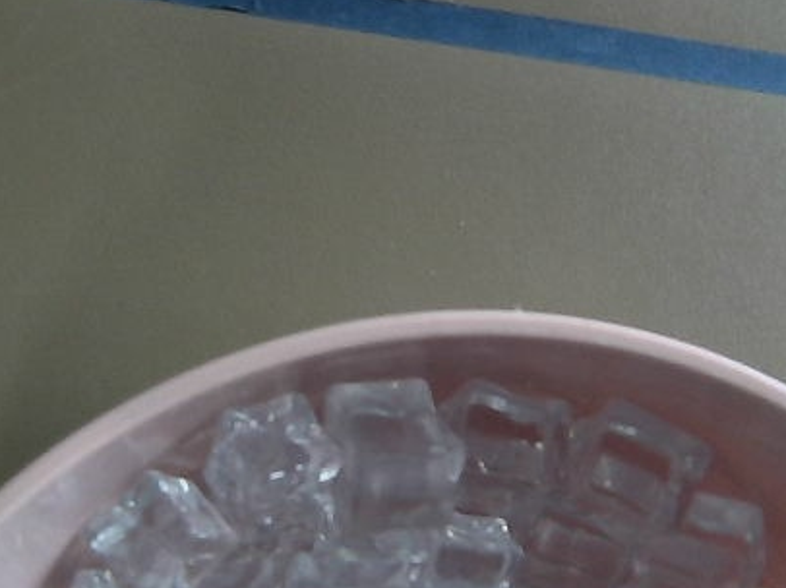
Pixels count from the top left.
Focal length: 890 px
1. Hey, how wide's the ice seen at (403, 455), in centimetres? Roughly is fine.
2 centimeters
2. Looking at this photo, what's the depth of the ice seen at (403, 455), in centimetres? Roughly is fine.
17 centimeters
